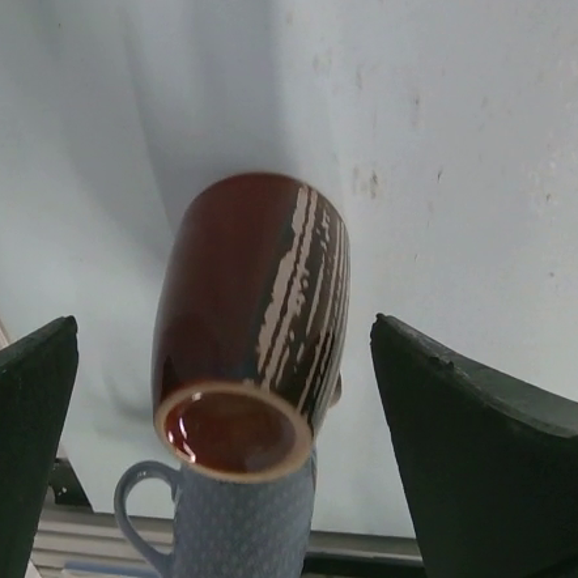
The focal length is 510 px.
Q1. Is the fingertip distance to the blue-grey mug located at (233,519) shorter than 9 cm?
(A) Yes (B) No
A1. B

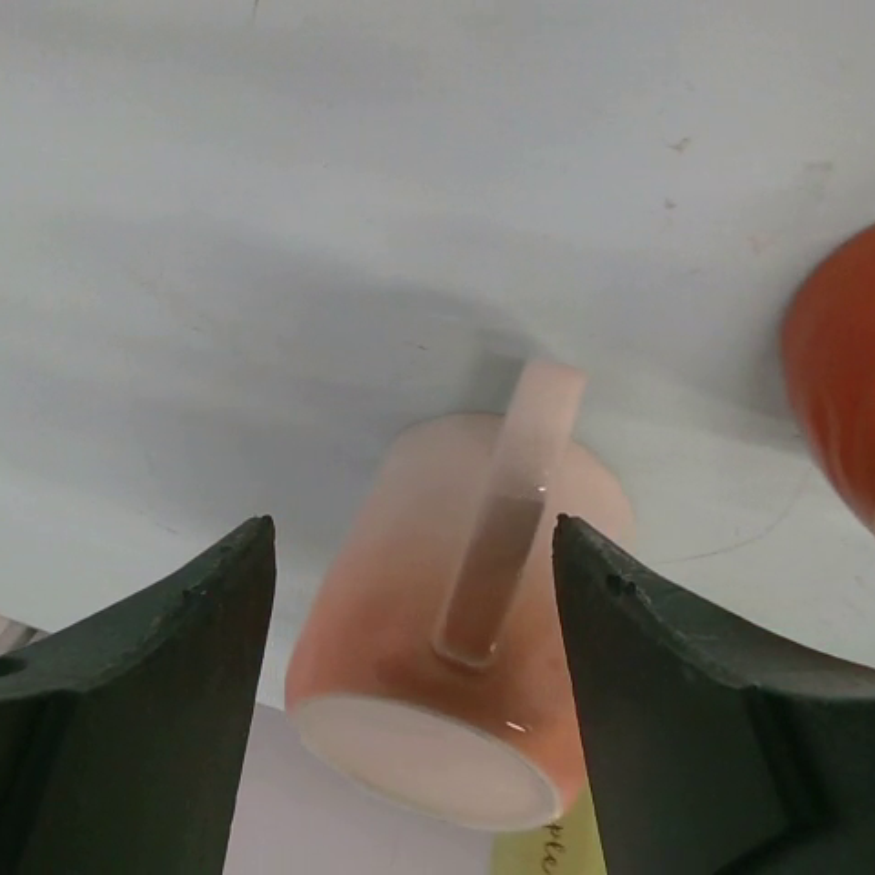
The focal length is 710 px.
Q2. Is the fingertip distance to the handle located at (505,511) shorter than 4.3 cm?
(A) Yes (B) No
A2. A

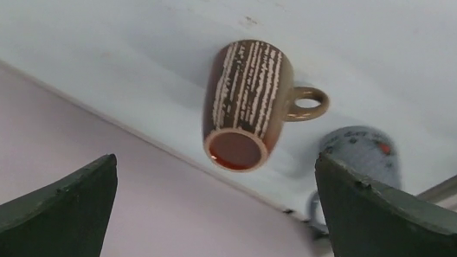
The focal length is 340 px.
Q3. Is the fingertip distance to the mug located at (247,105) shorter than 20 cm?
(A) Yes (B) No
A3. A

